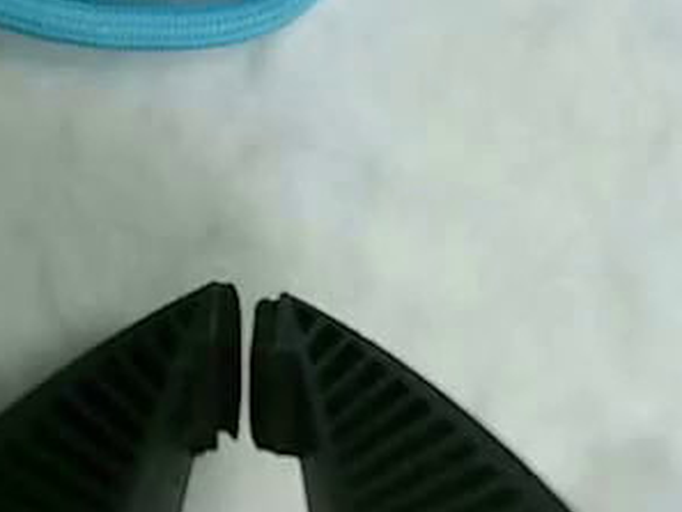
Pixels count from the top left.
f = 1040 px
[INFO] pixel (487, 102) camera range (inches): 5.8
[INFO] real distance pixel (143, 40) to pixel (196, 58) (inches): 0.4
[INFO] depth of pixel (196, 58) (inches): 5.6
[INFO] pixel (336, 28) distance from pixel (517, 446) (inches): 2.5
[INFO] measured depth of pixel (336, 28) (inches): 5.7
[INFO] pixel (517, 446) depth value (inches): 5.8
